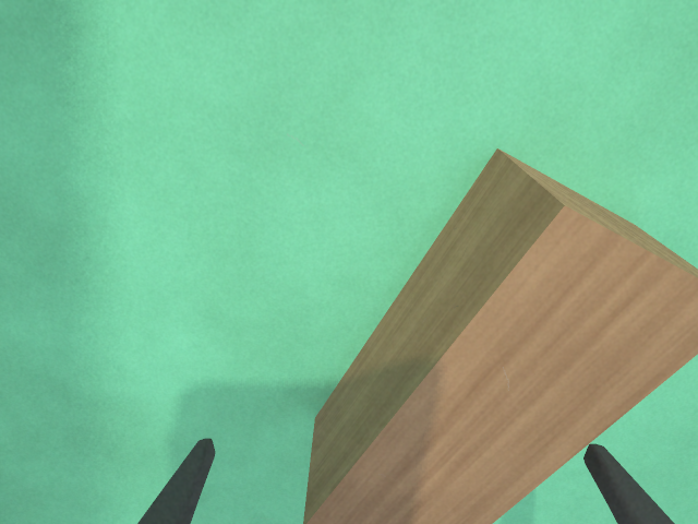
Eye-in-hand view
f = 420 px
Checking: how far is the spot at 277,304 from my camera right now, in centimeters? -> About 11.5 centimeters.
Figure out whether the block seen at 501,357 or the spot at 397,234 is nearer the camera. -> The block seen at 501,357.
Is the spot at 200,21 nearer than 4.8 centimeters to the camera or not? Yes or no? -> No.
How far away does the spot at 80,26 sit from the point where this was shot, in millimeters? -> About 83 millimeters.
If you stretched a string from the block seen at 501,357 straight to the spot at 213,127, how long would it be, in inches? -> About 3.0 inches.
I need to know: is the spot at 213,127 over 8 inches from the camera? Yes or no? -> No.
